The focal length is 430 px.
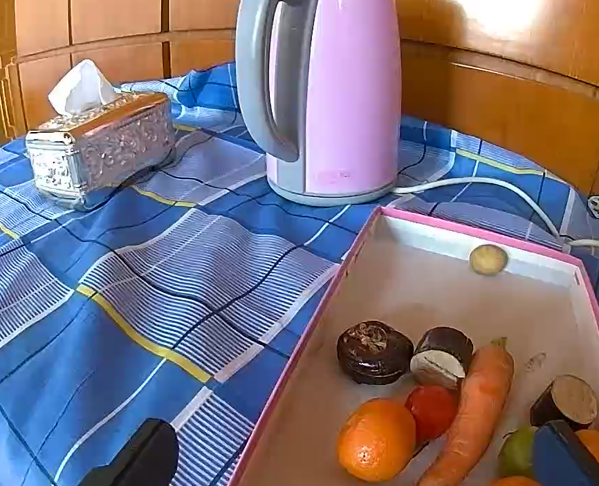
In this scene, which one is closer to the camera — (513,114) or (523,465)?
(523,465)

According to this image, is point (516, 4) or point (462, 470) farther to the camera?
point (516, 4)

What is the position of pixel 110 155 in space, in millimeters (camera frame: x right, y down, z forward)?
(-222, -106, 457)

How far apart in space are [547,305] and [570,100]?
1.021 ft

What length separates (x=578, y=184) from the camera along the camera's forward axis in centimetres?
47.5

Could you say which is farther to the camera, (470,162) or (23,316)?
(470,162)

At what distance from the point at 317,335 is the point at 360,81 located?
0.24 m

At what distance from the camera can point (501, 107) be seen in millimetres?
493

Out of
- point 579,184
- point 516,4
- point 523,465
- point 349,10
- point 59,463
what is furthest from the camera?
point 579,184

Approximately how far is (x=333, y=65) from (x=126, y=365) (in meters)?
0.29

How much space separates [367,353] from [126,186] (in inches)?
15.10

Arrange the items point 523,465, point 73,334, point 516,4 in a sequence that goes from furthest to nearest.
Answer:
point 516,4 > point 73,334 > point 523,465

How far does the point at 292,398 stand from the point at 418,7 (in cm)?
51.2

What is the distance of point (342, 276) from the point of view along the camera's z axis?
28.3 cm

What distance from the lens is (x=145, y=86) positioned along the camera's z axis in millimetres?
770

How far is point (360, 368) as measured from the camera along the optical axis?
22.1cm

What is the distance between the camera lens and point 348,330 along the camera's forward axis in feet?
0.80

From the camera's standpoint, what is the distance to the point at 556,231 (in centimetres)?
40.1

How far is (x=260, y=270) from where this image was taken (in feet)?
1.09

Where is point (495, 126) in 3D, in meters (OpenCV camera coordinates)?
(0.253, -0.161, 0.507)

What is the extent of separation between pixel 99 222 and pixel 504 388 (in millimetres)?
392

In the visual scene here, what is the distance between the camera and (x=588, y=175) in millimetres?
462

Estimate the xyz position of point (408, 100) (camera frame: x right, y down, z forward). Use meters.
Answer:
(0.146, -0.202, 0.559)
